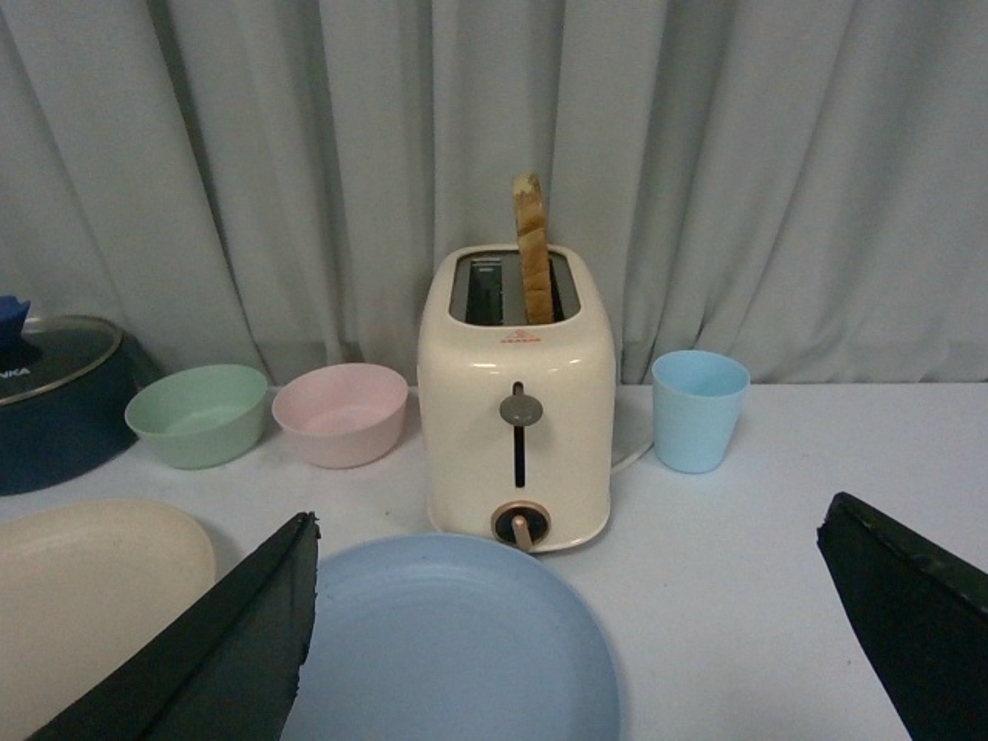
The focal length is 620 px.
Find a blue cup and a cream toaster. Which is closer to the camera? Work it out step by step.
Blue cup: at (684, 433), depth ≈ 48.8 cm
Cream toaster: at (516, 394), depth ≈ 35.3 cm
Depths: 35.3 < 48.8
Answer: cream toaster
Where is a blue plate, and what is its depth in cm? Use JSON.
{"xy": [448, 636], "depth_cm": 37.4}
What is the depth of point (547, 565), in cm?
42.7
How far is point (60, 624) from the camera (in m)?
0.390
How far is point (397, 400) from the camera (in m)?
0.569
